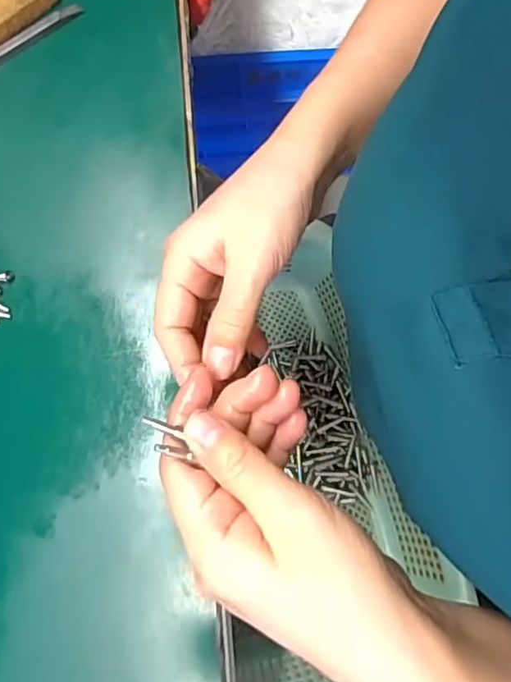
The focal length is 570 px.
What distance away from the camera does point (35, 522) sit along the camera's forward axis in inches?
13.28

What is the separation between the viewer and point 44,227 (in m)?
0.358

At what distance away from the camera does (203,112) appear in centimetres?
85.7

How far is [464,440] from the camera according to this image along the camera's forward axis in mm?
215

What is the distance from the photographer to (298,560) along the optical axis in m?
0.230

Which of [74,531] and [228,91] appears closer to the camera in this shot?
[74,531]

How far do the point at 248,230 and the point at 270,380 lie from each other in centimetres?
6.9

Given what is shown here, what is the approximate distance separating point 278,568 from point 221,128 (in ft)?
2.627

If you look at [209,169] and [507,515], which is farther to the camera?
[209,169]

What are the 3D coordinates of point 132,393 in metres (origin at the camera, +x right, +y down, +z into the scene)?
(-0.072, 0.028, 0.343)

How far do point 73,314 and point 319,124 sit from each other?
0.617 feet

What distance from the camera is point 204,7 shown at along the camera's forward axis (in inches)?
16.43

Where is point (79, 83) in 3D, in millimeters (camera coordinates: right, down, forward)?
(-126, -182, 367)

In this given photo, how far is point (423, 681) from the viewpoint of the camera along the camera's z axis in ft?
0.768

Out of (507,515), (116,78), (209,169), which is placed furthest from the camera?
(209,169)

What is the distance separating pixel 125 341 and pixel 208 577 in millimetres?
154

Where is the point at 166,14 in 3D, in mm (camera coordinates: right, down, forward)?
(-66, -241, 375)

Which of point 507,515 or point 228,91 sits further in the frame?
point 228,91

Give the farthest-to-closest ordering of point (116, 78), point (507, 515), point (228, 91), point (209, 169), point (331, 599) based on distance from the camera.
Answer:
point (209, 169) > point (228, 91) > point (116, 78) > point (331, 599) > point (507, 515)

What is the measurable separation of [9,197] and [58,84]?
0.293 feet

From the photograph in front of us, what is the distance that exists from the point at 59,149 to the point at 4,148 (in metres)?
0.039

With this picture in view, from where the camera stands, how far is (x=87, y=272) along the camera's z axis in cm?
35.3

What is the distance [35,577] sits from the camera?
335 mm
